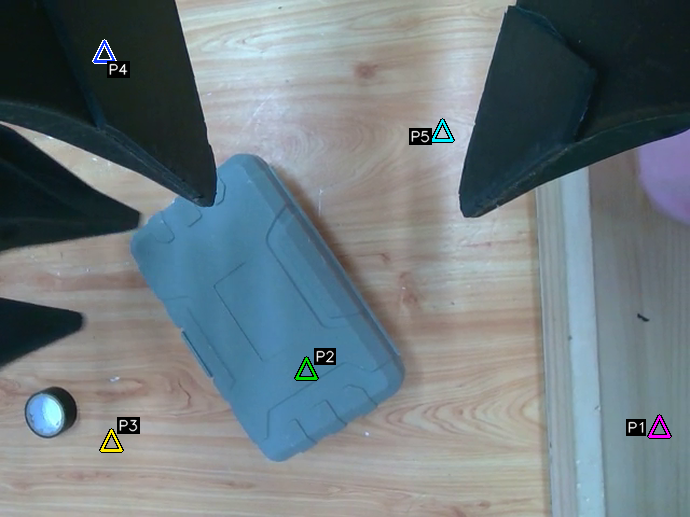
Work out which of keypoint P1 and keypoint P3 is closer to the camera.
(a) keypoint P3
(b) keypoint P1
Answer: (b) keypoint P1
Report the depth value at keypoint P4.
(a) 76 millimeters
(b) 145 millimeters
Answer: (a) 76 millimeters
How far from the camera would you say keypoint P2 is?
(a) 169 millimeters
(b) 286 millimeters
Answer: (b) 286 millimeters
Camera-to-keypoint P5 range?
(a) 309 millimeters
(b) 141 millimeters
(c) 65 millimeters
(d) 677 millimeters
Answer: (a) 309 millimeters
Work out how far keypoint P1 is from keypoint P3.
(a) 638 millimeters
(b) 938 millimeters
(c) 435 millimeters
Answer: (c) 435 millimeters
